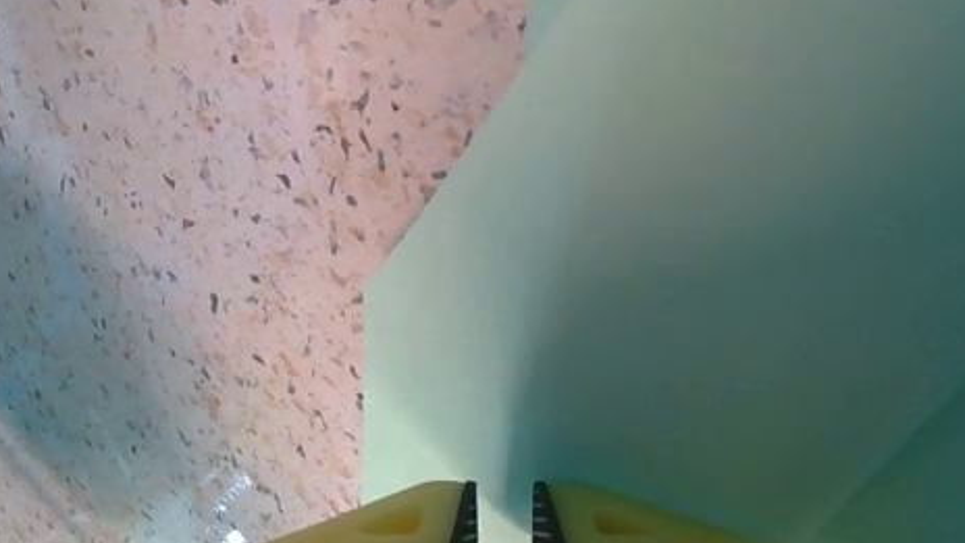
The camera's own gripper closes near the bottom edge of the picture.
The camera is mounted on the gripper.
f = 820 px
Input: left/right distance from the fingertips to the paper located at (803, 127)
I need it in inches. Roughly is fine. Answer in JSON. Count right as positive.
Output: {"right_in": 1}
